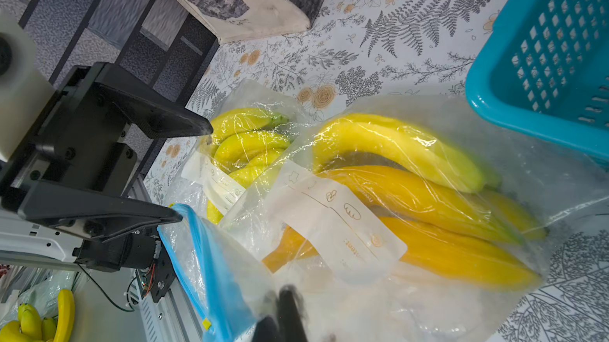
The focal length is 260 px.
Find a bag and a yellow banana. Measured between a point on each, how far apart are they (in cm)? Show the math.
Bag: at (409, 214), depth ≈ 20.8 cm
Yellow banana: at (394, 139), depth ≈ 22.9 cm
Gap in the image plane ≈ 5.7 cm
Depth gap = 22.9 - 20.8 = 2.1 cm
Total distance = sqrt(gap in the image plane^2 + depth gap^2) = sqrt(5.7^2 + 2.1^2) = 6.1 cm
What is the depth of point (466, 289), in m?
0.187
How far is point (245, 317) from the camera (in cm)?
8.6
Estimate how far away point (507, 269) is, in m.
0.179
